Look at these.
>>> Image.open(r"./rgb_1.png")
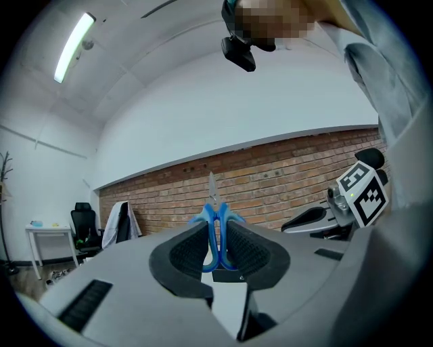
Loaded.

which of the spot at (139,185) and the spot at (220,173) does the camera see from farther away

spot at (139,185)

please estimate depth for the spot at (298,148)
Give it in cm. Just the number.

68.8

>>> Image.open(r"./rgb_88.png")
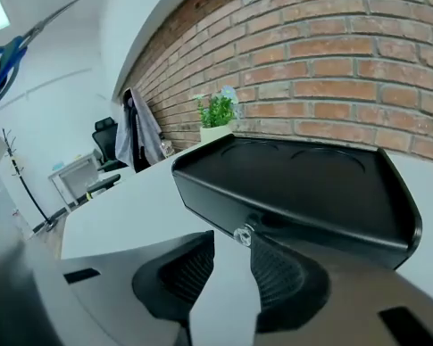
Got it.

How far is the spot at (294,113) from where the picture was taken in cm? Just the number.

36.7

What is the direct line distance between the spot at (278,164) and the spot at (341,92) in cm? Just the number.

35.6

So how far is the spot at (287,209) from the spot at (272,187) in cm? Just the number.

2.6

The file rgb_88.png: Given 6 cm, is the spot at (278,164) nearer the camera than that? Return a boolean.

false

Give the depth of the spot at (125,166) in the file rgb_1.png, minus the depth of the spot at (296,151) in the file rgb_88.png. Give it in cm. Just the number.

85.9

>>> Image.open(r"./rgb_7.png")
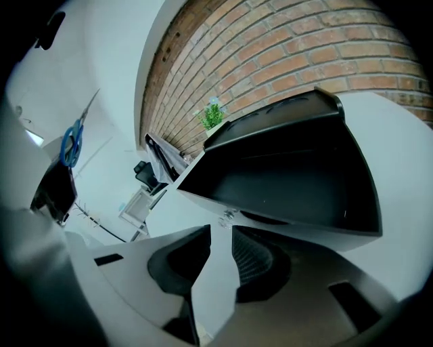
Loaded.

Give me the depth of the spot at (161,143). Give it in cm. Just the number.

101.6

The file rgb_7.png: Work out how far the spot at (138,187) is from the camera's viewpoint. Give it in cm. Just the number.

223.9

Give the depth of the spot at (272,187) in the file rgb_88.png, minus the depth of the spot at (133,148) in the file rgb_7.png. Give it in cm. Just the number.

-208.0

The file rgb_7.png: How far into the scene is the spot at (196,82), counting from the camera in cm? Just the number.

46.7

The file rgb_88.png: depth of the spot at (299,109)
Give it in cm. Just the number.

35.1

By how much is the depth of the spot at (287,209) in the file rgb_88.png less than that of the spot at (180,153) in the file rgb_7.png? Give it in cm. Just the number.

112.5

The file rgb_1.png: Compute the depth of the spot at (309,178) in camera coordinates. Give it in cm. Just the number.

62.6

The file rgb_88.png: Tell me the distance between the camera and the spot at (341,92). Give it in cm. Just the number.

24.0

